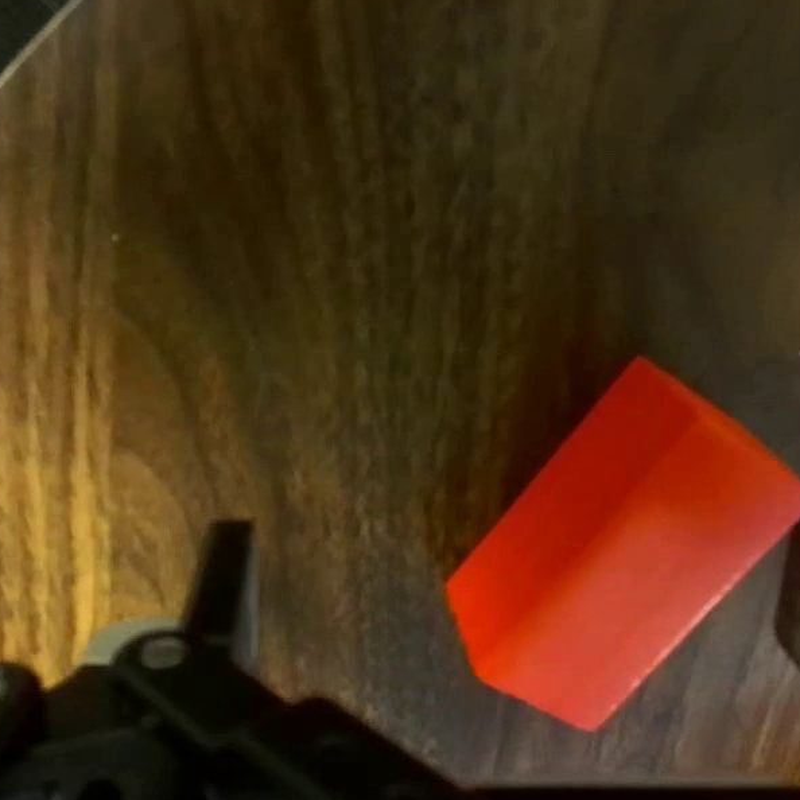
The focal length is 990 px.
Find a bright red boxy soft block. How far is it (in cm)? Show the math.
Position in the image: (663, 498)
Opposite edges: (503, 692), (732, 421)
Apparent span = √((732 - 503)² + (692 - 421)²) = 355 px
Real span ≈ 6.0 cm
Depth = focal length · real span / apparent span = 990 · 6.0 / 355 = 16.7 cm
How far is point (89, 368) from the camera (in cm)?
17.0
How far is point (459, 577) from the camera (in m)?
0.19
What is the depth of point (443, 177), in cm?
16.2
